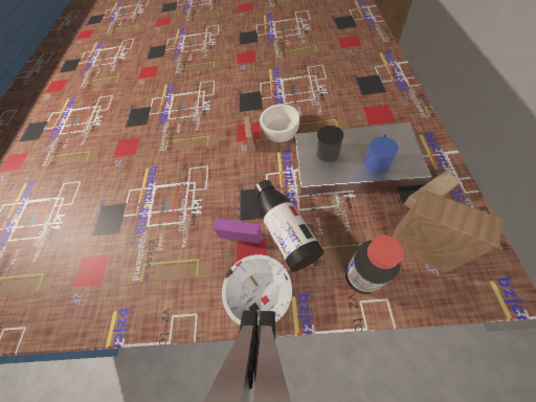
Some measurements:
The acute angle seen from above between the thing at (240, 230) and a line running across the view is 10 deg.
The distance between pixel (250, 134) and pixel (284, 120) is 93mm.
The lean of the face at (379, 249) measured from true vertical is 90 deg.
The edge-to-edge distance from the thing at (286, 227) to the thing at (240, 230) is 8mm.
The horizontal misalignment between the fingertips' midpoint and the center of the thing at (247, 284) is 60mm.
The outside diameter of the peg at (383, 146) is 39mm.
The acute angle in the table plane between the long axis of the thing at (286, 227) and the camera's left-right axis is 63 deg.
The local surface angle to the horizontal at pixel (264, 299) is 0 deg.
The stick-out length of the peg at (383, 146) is 37mm.
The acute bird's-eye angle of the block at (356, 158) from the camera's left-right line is 1 deg.
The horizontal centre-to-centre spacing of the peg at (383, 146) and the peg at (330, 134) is 78mm.
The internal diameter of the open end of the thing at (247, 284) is 78mm.
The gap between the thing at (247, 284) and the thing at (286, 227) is 6mm.
